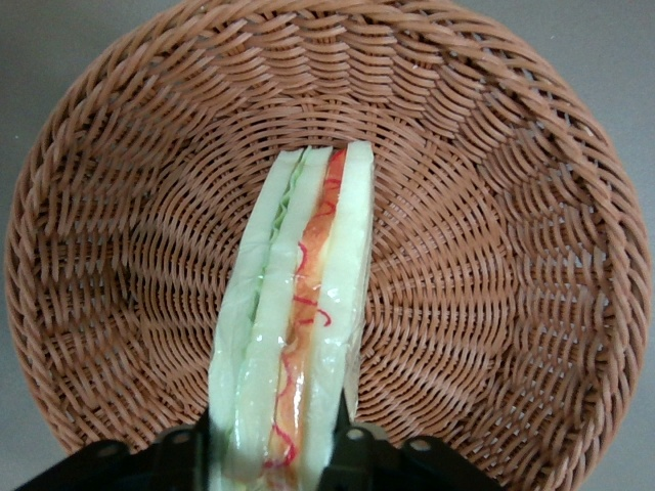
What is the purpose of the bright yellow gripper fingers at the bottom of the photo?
The gripper fingers are black rather than bright yellow, and they serve to grasp objects.
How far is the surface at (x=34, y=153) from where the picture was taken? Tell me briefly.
17.5 cm.
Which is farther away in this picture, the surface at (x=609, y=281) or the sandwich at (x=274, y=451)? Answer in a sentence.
The surface at (x=609, y=281) is more distant.
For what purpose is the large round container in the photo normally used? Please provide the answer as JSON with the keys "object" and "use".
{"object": "basket", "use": "holding or carrying items"}
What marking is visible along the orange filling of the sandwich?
Thin, squiggly red lines are visible along the orange filling.
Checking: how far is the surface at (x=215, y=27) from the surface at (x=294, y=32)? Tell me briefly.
roughly 3.3 cm
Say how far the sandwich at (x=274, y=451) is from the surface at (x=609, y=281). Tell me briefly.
Roughly 15.2 cm in a straight line.
